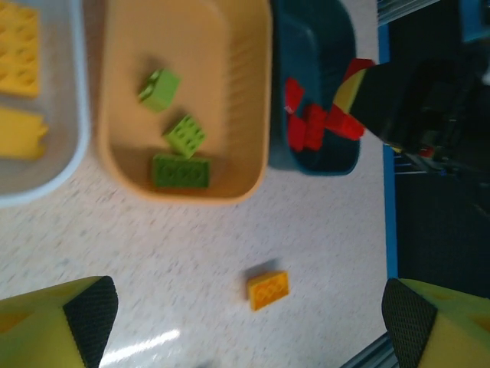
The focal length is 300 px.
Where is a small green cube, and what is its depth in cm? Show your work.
Location: (157, 95)
Edge pixels: (149, 108), (170, 72)
Span in pixels = √((170 − 149)² + (108 − 72)²) = 42 px
Physical span ≈ 3.9 cm
Distance = focal length × physical span / span in pixels = 300 × 3.9 / 42 = 27.9 cm
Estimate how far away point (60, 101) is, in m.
0.222
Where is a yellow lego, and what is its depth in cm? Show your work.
Location: (268, 287)
Edge pixels: (263, 275), (273, 302)
Span in pixels = √((273 − 263)² + (302 − 275)²) = 29 px
Physical span ≈ 3.7 cm
Distance = focal length × physical span / span in pixels = 300 × 3.7 / 29 = 38.3 cm
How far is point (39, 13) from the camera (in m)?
0.233
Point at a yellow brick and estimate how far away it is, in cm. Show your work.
Location: (23, 129)
Edge pixels: (21, 158), (24, 112)
Span in pixels = √((24 − 21)² + (158 − 112)²) = 46 px
Physical span ≈ 3.2 cm
Distance = focal length × physical span / span in pixels = 300 × 3.2 / 46 = 20.9 cm
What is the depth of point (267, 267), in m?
0.398
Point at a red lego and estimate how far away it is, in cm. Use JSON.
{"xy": [295, 92], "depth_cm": 40.7}
